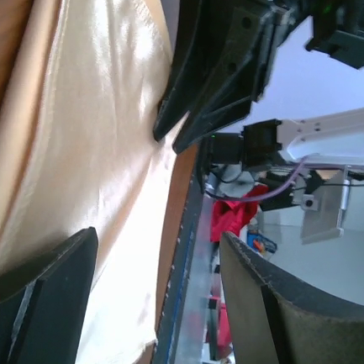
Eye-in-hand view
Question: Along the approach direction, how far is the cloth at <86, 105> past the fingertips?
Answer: 5.5 cm.

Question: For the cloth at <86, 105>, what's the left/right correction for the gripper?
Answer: Left by 3.5 cm.

